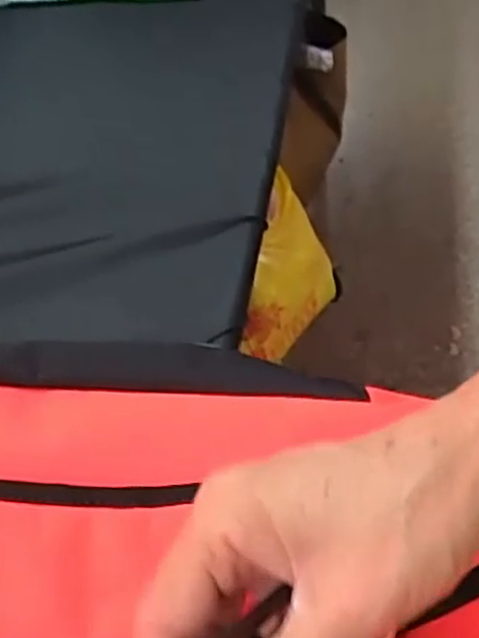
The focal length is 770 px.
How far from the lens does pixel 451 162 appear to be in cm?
165.2

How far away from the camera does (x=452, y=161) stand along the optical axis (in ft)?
5.43

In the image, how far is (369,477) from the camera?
21.8 cm

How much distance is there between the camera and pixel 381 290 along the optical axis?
55.07 inches

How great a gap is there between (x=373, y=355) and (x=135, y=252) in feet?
3.10

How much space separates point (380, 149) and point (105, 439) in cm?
143.5

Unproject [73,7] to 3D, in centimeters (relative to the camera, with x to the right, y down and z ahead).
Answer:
(-13.8, -25.9, 68.1)

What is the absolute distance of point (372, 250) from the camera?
146.9 cm

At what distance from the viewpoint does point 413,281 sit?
1436 mm

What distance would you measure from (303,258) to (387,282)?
0.68 metres

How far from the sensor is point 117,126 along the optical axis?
783 mm

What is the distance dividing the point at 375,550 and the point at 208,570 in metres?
0.05

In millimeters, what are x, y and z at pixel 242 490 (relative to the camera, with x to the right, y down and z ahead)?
(1, 51, 225)

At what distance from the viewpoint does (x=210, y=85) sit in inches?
29.68

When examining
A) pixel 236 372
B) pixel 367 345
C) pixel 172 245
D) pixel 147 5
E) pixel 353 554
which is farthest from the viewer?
pixel 367 345

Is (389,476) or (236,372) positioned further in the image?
(236,372)

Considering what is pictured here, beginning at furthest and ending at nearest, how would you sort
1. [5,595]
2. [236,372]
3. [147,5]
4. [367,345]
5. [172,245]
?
[367,345] > [147,5] > [172,245] > [236,372] > [5,595]

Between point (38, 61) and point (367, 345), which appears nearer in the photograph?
point (38, 61)

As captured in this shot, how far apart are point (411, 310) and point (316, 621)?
123.0cm

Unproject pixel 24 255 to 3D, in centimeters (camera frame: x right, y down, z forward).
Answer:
(-12.2, -3.6, 45.4)

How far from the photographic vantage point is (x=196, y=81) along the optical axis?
747 mm

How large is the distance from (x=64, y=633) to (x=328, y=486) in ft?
0.36

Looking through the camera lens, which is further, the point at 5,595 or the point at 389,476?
the point at 5,595
